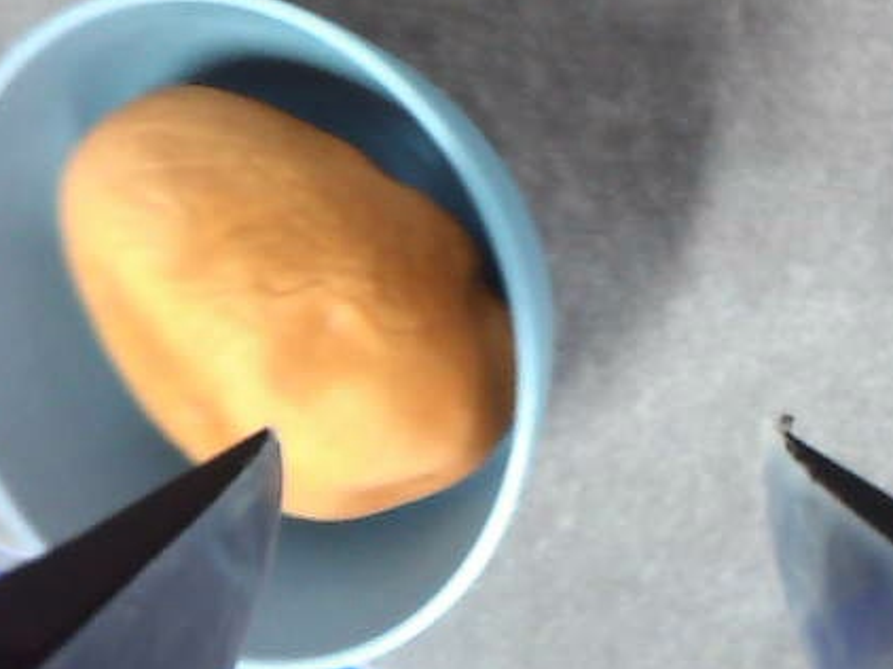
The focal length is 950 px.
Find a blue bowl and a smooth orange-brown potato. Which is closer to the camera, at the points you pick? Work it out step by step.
Blue bowl: pixel (60, 445), depth ≈ 19.5 cm
Smooth orange-brown potato: pixel (267, 282), depth ≈ 15.8 cm
Comparison: 15.8 < 19.5
Answer: smooth orange-brown potato
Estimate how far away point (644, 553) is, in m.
0.206
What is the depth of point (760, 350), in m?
0.189
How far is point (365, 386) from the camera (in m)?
0.158
